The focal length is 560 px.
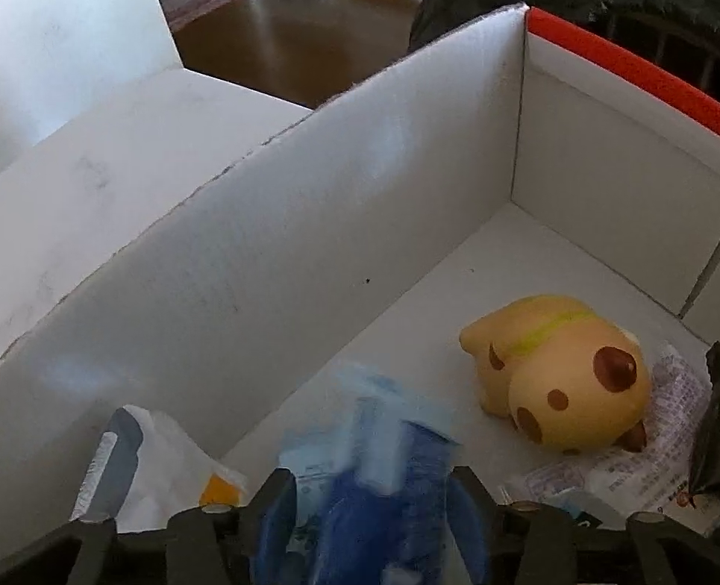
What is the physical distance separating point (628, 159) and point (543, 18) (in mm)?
61

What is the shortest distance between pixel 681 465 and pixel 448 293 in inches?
4.91

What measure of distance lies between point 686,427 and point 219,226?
0.153 metres

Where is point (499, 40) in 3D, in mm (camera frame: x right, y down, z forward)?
(50, -93, 186)

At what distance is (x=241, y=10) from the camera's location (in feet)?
6.836

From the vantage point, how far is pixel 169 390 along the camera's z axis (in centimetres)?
16.7

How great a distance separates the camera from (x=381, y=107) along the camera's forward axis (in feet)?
0.549

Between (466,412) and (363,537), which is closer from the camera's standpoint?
(363,537)

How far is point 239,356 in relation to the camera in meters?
0.184

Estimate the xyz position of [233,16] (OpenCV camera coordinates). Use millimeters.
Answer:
(-516, -1137, 2055)

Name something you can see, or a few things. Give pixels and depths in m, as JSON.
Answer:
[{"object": "white pouch", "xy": [155, 471], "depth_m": 0.140}, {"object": "desk", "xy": [28, 210], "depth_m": 0.323}, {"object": "blue wet-wipe packet", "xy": [379, 524], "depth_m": 0.129}, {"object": "white cardboard box", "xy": [260, 270], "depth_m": 0.170}, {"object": "yellow dog toy", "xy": [565, 386], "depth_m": 0.144}]

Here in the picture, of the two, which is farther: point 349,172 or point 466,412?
point 466,412

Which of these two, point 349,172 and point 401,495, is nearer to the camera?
point 401,495

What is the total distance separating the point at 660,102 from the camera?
0.161 m

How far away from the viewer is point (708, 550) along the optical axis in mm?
74

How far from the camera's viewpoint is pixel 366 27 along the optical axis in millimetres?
1861

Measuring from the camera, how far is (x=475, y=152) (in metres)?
0.219

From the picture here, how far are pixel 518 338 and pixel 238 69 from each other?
1.875 metres
